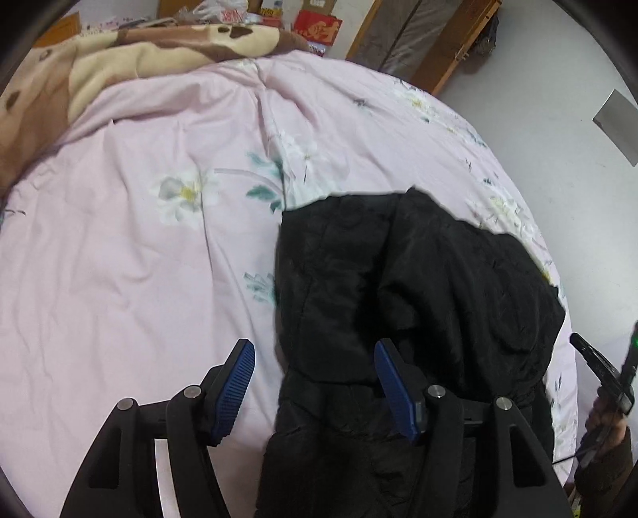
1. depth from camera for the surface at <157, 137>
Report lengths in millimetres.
approximately 276 millimetres
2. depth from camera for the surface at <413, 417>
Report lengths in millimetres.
approximately 65 millimetres
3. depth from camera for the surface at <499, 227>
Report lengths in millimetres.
approximately 429 millimetres
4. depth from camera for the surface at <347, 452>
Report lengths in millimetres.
approximately 165 millimetres
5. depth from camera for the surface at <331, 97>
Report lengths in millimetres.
approximately 418 millimetres
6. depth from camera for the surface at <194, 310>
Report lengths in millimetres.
approximately 209 millimetres
